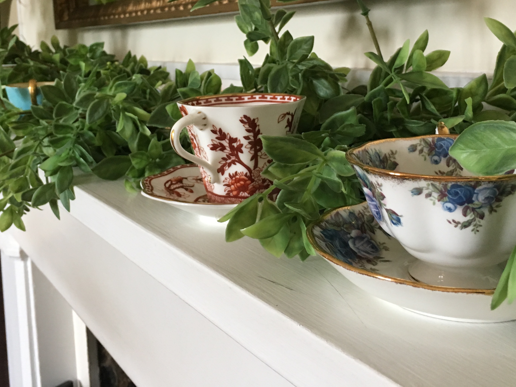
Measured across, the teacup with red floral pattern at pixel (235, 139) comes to 3 in.
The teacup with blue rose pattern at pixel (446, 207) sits 15 in from the camera.
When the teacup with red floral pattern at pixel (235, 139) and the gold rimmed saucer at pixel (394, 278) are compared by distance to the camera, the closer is the gold rimmed saucer.
